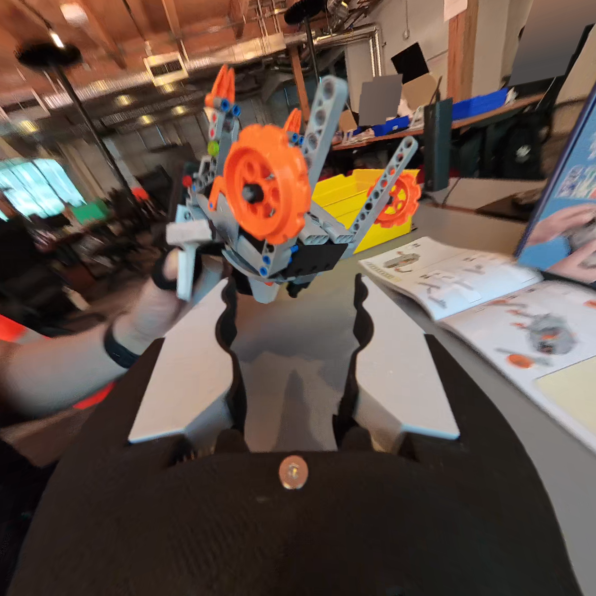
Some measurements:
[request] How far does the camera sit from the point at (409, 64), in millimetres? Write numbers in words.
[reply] One thousand nine hundred fifty-three millimetres.
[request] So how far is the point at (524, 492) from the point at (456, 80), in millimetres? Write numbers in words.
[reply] Three thousand eight hundred eighteen millimetres.
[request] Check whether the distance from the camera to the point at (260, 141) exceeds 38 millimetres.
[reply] Yes.
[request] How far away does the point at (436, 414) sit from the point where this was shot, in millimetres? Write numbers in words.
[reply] Sixty-five millimetres.
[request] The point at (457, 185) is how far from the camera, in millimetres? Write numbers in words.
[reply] Six hundred four millimetres.
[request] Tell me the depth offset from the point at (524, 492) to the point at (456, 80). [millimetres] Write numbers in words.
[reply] Two thousand five hundred sixty-seven millimetres.
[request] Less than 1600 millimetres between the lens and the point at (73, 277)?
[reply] No.
